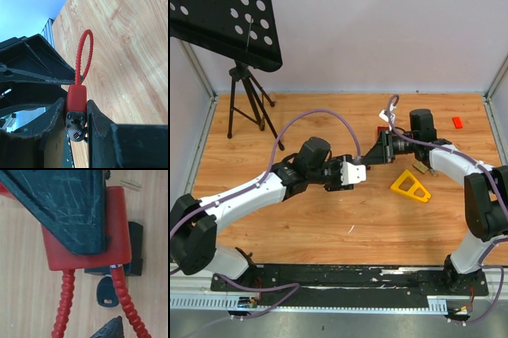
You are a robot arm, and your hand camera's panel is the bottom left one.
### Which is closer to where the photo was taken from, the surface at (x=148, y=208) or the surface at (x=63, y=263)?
surface at (x=63, y=263)

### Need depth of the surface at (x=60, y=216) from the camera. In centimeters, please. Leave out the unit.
12.2

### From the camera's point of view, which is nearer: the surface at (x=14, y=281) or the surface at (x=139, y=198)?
surface at (x=139, y=198)

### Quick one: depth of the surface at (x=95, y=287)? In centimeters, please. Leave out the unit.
34.2

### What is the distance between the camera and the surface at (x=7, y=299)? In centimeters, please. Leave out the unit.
42.4

